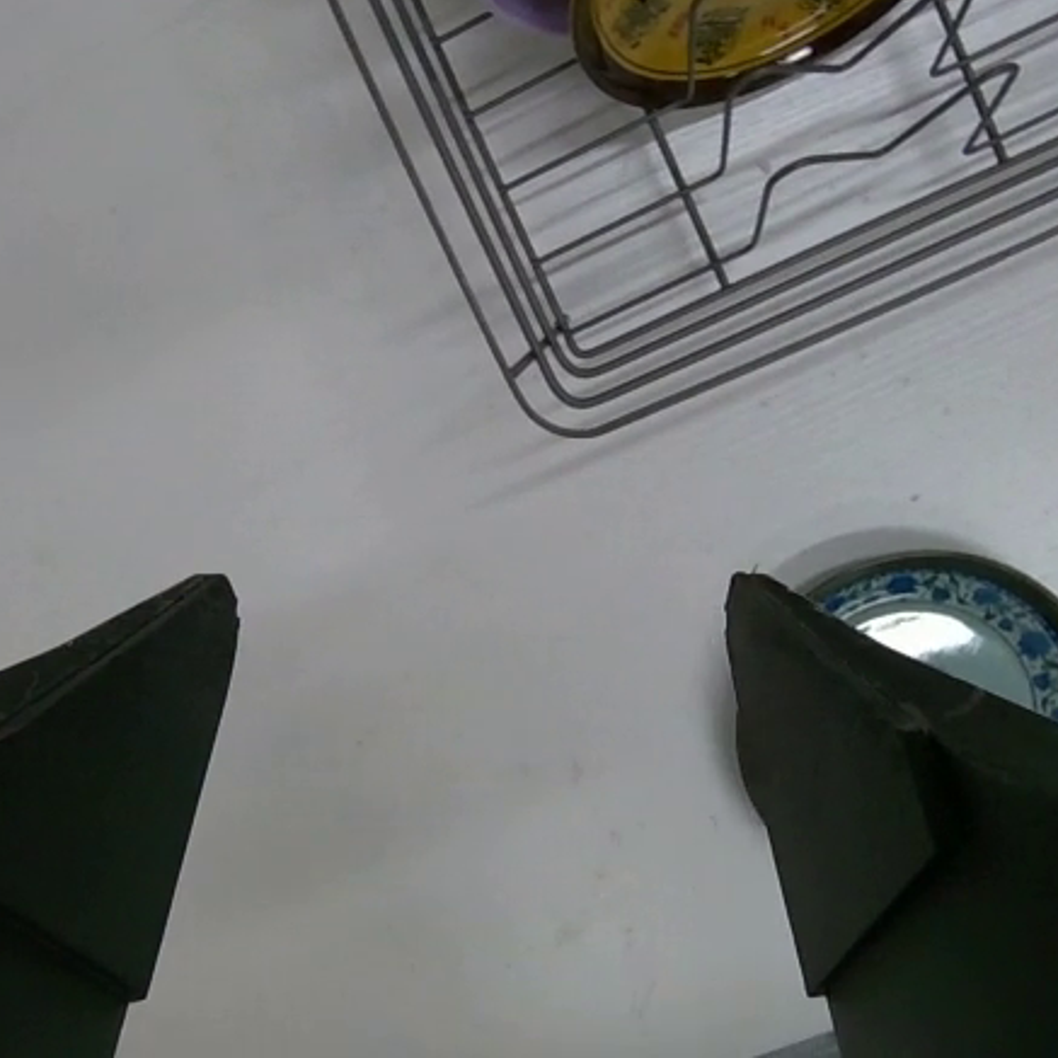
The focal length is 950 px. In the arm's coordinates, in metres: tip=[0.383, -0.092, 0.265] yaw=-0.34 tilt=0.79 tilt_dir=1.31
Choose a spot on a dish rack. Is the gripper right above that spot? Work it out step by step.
Dish rack: at (645, 257)
Spot straight below the gripper: (545, 467)
Gap right in the image: about 0.041 m
Gap up in the image: about 0.086 m
Image right, in the arm's axes = (cos(yaw), sin(yaw)) = (cos(-0.34), sin(-0.34)) = (0.943, -0.333)
Image up, in the arm's axes = (-sin(yaw), cos(yaw)) = (0.333, 0.943)
Move = gap right * image right + gap up * image up = 0.041 * (0.943, -0.333) + 0.086 * (0.333, 0.943) = (0.067, 0.067) m
Target = tip + move = (0.383, -0.092) + (0.067, 0.067) = (0.450, -0.025) m
Distance to move = sqrt(0.067^2 + 0.067^2) = 0.095 m
Lined up (within 0.02 m)? 0.095 >= 0.02, so no
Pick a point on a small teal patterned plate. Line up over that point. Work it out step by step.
Small teal patterned plate: at (969, 616)
Spot straight below the gripper: (545, 467)
Gap right in the image: about 0.178 m
Gap up in the image: about -0.061 m
Image right, in the arm's axes = (cos(yaw), sin(yaw)) = (cos(-0.34), sin(-0.34)) = (0.943, -0.333)
Image up, in the arm's axes = (-sin(yaw), cos(yaw)) = (0.333, 0.943)
Move = gap right * image right + gap up * image up = 0.178 * (0.943, -0.333) + (-0.061) * (0.333, 0.943) = (0.148, -0.117) m
Target = tip + move = (0.383, -0.092) + (0.148, -0.117) = (0.531, -0.209) m
Distance to move = sqrt(0.148^2 + (-0.117)^2) = 0.189 m
Lined up before moving (within 0.02 m)? 0.189 >= 0.02, so no
